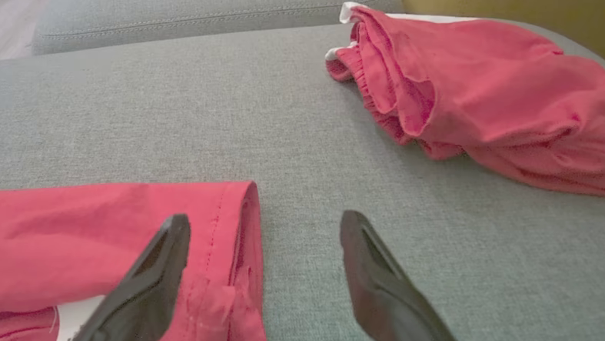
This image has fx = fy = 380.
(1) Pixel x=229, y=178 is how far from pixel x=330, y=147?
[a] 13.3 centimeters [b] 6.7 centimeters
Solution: [b]
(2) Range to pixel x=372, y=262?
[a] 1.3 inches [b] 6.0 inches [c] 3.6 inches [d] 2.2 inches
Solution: [c]
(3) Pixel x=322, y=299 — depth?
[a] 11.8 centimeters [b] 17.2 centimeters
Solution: [b]
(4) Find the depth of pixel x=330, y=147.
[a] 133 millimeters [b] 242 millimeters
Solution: [b]
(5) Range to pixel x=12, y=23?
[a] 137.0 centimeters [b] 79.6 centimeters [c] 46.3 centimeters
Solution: [a]
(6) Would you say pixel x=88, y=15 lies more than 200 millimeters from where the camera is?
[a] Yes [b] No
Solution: [a]
